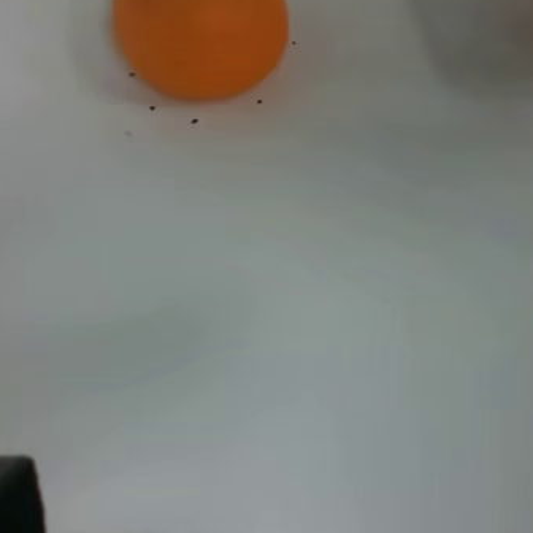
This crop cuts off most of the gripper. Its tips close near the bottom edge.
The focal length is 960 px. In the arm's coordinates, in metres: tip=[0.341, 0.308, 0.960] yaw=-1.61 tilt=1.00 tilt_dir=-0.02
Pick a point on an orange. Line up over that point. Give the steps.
Orange: at (200, 7)
Spot straight below the gripper: below the image
Offset right in the image: about -0.066 m
Offset up in the image: about 0.298 m
Image right, in the arm's axes = (cos(yaw), sin(yaw)) = (cos(-1.61), sin(-1.61)) = (-0.039, -0.999)
Image up, in the arm's axes = (-sin(yaw), cos(yaw)) = (0.999, -0.039)
Move = offset right * image right + offset up * image up = -0.066 * (-0.039, -0.999) + 0.298 * (0.999, -0.039) = (0.300, 0.054) m
Target = tip + move = (0.341, 0.308) + (0.300, 0.054) = (0.641, 0.362) m
Distance to move = sqrt(0.300^2 + 0.054^2) = 0.305 m
Lined up before moving (within 0.02 m)? 0.305 >= 0.02, so no
